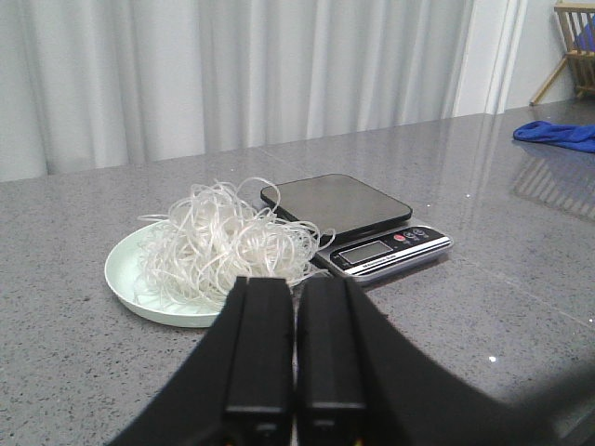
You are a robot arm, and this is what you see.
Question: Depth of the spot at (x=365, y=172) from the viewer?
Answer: 74.4 cm.

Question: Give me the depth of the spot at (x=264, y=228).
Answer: 39.7 cm.

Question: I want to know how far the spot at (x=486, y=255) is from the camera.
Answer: 50.0 cm.

